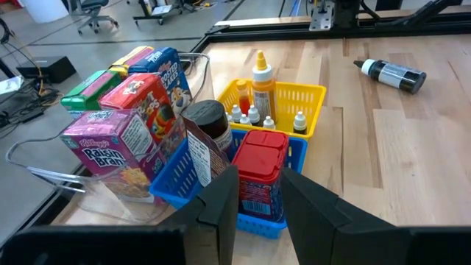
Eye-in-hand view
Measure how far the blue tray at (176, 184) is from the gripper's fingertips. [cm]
20.9 centimeters.
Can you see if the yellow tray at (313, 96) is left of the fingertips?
Nope.
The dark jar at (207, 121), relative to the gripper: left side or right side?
Left.
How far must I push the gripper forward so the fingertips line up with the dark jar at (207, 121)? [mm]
134 millimeters.
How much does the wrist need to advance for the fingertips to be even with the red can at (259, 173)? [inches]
3.8 inches.
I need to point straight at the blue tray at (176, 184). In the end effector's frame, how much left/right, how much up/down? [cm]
8.6 centimeters to the left / 10.4 centimeters down.
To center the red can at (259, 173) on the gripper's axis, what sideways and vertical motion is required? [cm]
0.9 centimeters to the right / 5.2 centimeters down.
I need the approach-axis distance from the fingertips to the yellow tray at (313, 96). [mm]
254 millimeters.
